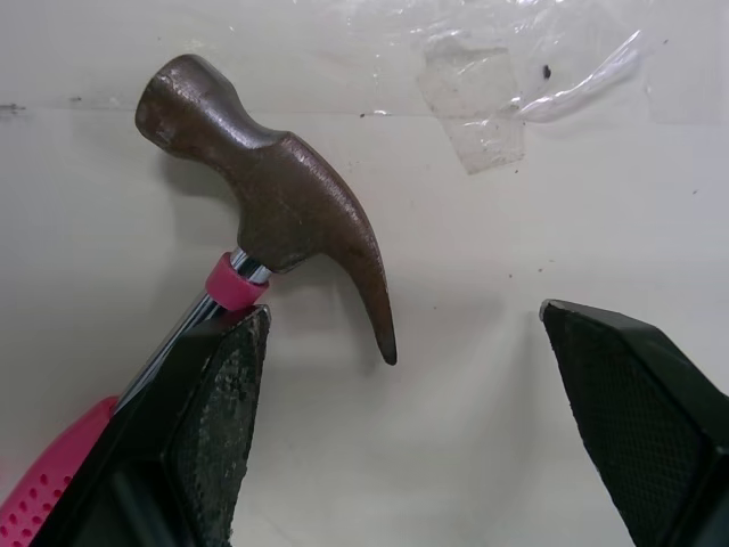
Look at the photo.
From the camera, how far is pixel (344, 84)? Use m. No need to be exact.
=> Looks like 0.10 metres.
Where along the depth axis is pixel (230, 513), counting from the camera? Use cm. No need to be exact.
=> 8 centimetres, roughly.
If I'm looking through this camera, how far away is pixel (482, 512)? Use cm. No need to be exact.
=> Close to 12 centimetres.
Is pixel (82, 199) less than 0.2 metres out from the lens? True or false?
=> true
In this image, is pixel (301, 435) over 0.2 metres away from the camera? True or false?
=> false
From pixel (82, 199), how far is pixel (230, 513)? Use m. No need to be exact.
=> 0.07 metres
